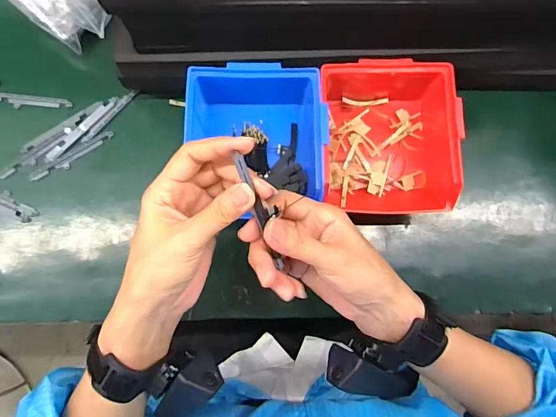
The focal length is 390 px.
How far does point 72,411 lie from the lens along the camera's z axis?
29.1 centimetres

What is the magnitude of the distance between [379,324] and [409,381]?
0.08m

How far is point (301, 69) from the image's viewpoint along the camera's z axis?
1.177 feet

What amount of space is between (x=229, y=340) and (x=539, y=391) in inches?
12.91

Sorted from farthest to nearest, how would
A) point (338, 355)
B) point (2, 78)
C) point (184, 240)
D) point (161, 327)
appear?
point (2, 78), point (338, 355), point (161, 327), point (184, 240)

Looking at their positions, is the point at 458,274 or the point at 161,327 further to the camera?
the point at 458,274

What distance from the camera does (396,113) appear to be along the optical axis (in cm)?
41.7

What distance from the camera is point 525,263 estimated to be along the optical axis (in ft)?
1.33

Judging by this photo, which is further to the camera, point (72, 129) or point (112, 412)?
point (72, 129)

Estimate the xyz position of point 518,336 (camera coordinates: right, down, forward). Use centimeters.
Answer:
(21.6, 11.6, 36.5)

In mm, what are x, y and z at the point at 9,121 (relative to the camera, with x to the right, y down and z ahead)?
(-280, -90, 394)

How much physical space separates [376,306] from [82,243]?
282mm

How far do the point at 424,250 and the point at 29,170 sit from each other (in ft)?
1.34

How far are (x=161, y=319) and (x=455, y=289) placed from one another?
0.29m

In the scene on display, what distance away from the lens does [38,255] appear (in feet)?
1.23

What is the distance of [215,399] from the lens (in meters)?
0.45

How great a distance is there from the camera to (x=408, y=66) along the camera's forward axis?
1.201ft

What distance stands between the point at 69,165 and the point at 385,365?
1.163 ft

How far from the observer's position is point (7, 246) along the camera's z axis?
0.37 meters

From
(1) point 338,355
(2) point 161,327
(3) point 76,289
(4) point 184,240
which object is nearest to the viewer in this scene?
(4) point 184,240

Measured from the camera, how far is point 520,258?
0.41 metres

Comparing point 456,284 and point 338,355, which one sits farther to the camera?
point 456,284

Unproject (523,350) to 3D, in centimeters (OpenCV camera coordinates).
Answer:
(20.9, 12.1, 34.5)
